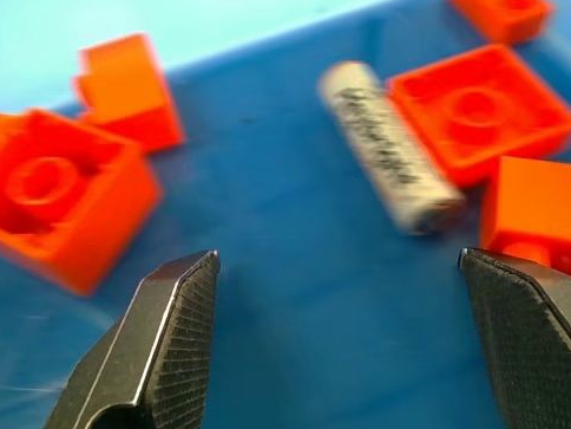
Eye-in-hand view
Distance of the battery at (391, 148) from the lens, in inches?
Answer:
4.5 inches
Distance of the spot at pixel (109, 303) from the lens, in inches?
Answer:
4.3 inches
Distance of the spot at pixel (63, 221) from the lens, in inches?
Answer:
4.1 inches
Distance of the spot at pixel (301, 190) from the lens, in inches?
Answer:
4.8 inches
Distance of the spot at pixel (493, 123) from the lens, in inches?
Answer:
4.5 inches
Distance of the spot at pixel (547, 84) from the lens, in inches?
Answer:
5.4 inches
